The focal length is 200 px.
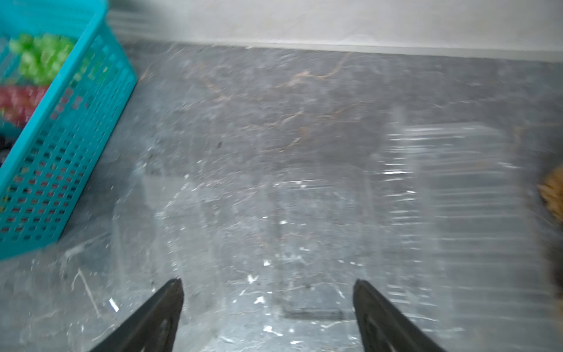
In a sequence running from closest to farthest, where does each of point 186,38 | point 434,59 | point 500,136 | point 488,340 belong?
point 488,340
point 500,136
point 434,59
point 186,38

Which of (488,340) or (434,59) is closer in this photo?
(488,340)

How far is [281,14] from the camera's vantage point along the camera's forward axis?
29.0cm

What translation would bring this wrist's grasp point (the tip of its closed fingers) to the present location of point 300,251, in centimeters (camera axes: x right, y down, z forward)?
(3.6, 3.6, 14.9)

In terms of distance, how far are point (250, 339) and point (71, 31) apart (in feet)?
1.56

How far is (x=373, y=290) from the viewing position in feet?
0.27

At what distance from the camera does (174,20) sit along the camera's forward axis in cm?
34.1

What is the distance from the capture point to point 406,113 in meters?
0.28

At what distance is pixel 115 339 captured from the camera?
0.05 meters

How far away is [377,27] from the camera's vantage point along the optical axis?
0.918ft

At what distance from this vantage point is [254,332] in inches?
8.94

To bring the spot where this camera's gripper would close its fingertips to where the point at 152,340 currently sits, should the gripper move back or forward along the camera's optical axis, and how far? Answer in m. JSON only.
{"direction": "back", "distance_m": 0.033}

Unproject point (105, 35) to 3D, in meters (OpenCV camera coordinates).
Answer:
(-0.218, -0.173, 0.260)

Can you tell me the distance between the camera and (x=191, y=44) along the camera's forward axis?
0.35 metres

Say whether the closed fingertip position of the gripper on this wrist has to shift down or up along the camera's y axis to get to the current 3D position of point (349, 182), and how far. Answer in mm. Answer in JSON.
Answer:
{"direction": "up", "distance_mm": 43}

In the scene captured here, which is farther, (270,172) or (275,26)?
(275,26)

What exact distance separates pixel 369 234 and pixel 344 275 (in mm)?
55

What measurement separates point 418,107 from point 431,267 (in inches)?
7.70

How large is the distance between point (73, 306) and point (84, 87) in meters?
0.27

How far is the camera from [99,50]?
25.9 cm

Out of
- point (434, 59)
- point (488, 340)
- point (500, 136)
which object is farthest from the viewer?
point (434, 59)

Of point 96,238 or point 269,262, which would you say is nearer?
point 269,262

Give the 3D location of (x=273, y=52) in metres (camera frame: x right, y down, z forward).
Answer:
(0.004, -0.192, 0.327)

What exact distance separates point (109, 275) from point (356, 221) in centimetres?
32.8

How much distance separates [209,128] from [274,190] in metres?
0.14

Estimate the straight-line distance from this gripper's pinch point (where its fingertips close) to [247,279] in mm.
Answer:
165

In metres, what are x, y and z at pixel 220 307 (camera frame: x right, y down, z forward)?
(-0.060, 0.147, 0.237)
